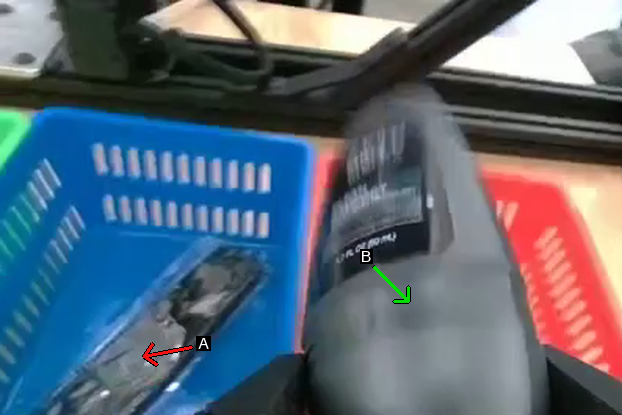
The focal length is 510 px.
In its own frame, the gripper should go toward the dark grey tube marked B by 0.4 centimetres to the left and 2.0 centimetres up.
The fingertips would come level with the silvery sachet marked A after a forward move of 7.5 centimetres.
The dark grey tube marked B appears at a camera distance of 9.0 centimetres.
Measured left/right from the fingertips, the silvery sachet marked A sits 9.8 centimetres to the left.
